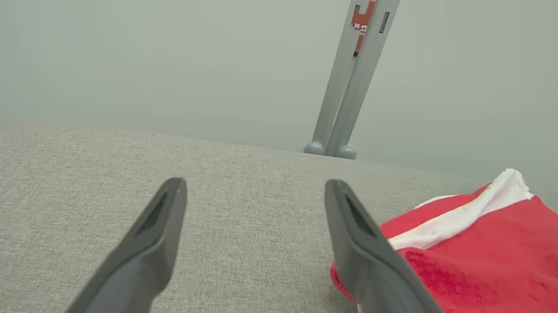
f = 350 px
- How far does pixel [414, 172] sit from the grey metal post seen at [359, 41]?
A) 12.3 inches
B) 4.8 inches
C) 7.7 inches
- A
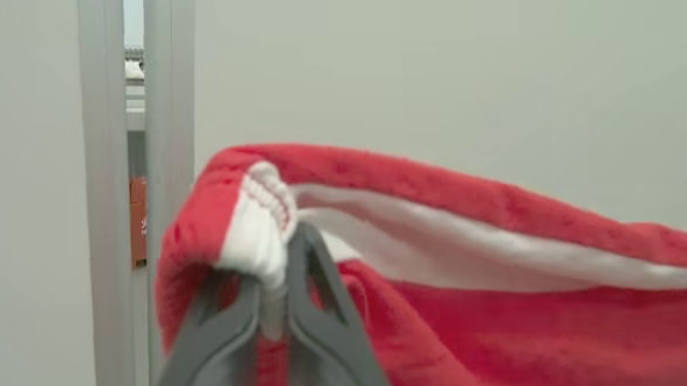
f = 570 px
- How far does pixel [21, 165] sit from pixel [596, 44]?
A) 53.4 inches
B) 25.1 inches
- B
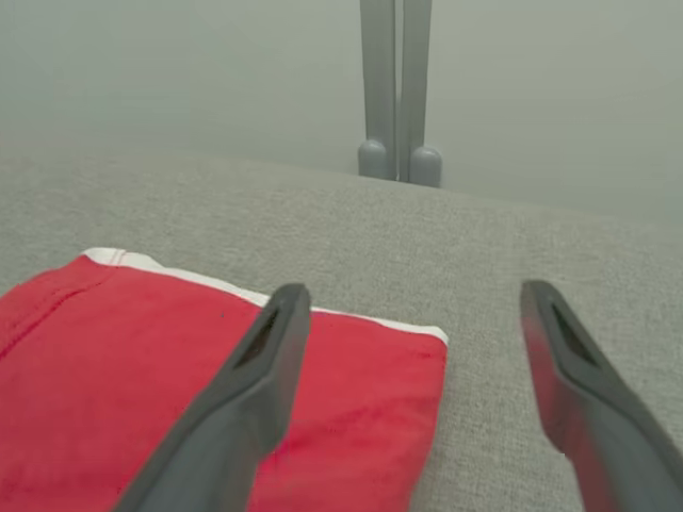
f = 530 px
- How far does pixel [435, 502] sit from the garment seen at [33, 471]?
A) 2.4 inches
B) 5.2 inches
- B
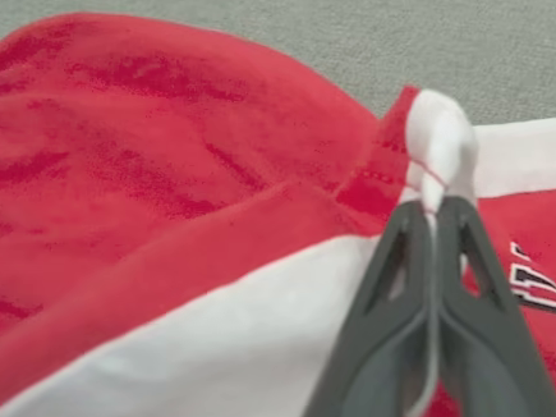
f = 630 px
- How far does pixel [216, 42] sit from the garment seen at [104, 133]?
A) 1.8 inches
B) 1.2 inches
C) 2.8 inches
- A
